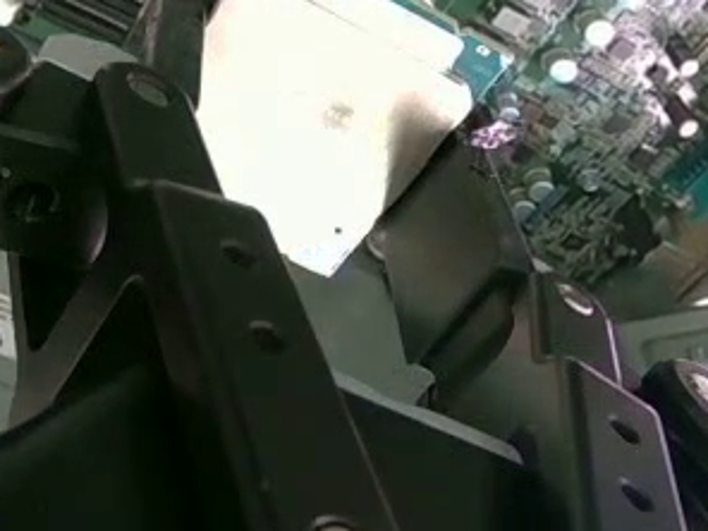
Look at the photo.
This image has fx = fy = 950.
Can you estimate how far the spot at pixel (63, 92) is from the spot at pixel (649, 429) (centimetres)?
roughly 7 centimetres
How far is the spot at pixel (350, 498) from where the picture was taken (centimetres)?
Roughly 7 centimetres from the viewpoint.
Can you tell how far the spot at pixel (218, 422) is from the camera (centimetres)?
Depth: 7 centimetres.
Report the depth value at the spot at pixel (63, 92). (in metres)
Estimated at 0.11 metres.
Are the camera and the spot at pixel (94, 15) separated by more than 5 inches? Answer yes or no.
yes
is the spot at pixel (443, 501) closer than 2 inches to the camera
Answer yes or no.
no
